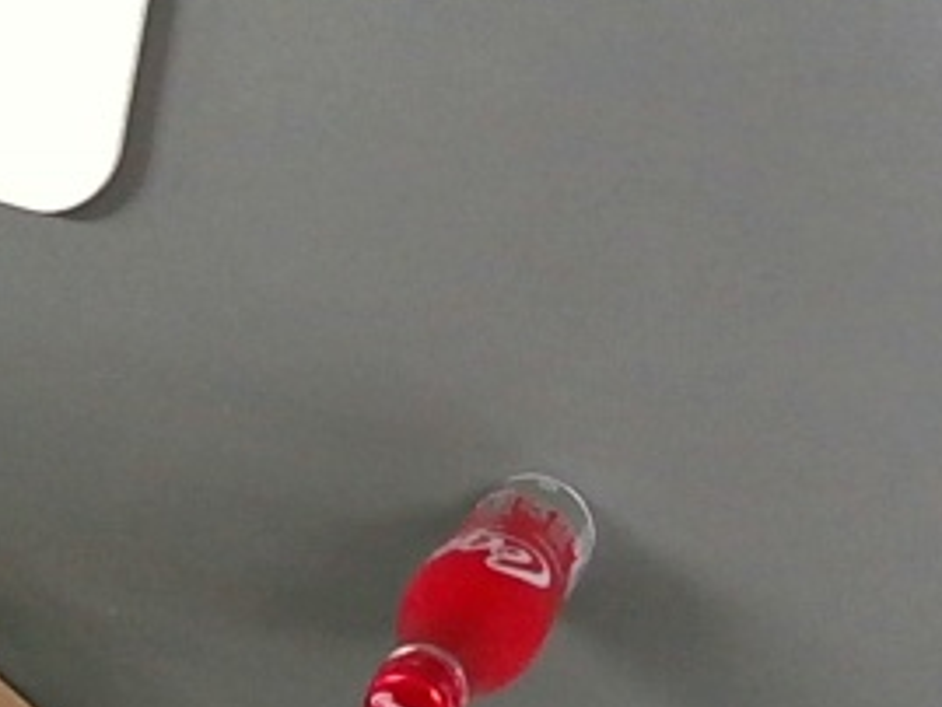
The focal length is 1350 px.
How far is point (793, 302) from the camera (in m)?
0.573
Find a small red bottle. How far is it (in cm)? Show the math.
Position in the image: (478, 610)
Endpoints: (414, 581), (536, 650)
Size in the image = √((536 - 414)² + (650 - 581)²) = 140 px
True size ≈ 5.0 cm
Distance from the camera = focal length × true size / size in the image = 1350 × 5.0 / 140 = 48.2 cm
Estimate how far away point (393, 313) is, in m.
0.591
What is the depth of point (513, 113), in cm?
57.2
